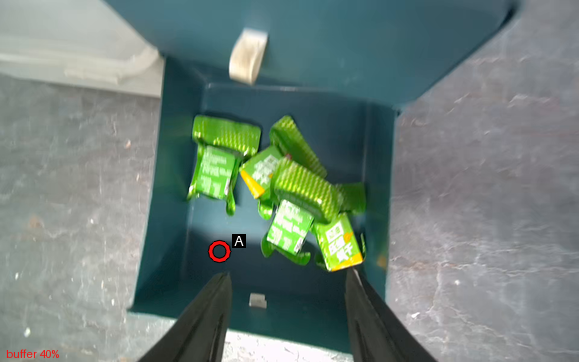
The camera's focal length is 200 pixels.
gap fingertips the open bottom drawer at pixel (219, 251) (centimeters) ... 13.7
